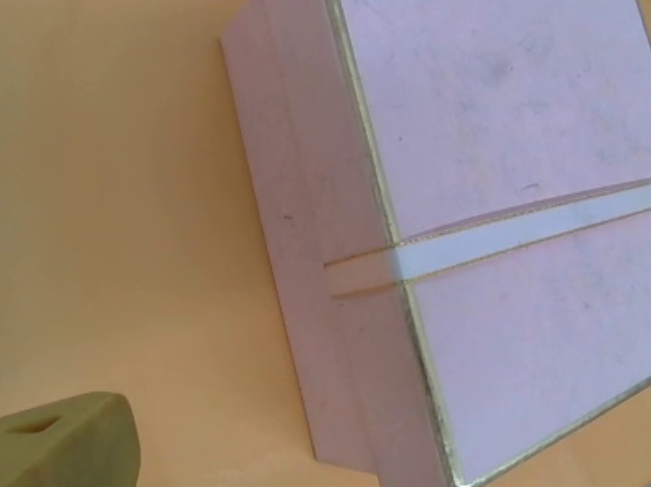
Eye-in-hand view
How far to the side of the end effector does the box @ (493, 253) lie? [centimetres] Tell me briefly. It comes to 2 centimetres to the right.
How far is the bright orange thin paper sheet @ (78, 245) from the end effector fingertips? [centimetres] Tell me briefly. The gap is 12 centimetres.
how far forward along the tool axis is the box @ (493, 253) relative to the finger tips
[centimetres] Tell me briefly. About 7 centimetres along the axis.
